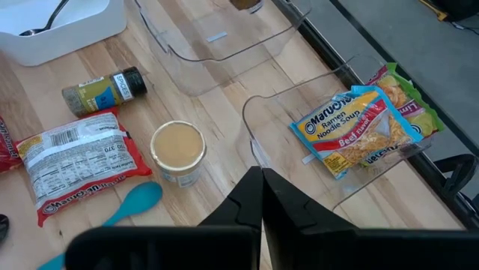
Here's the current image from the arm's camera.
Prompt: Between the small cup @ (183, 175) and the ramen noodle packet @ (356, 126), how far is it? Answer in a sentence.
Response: Measured point to point, the ramen noodle packet @ (356, 126) and the small cup @ (183, 175) are 25.0 cm apart.

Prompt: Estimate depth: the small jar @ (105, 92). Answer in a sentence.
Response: The small jar @ (105, 92) sits 34.3 cm from the camera.

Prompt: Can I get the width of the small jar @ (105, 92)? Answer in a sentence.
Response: Side to side, the width of the small jar @ (105, 92) is about 4.4 cm.

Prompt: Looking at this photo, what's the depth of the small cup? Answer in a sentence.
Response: The camera depth at the small cup is 27.3 cm.

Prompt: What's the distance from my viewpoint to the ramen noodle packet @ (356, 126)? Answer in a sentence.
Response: The camera is separated from the ramen noodle packet @ (356, 126) by 34.8 cm.

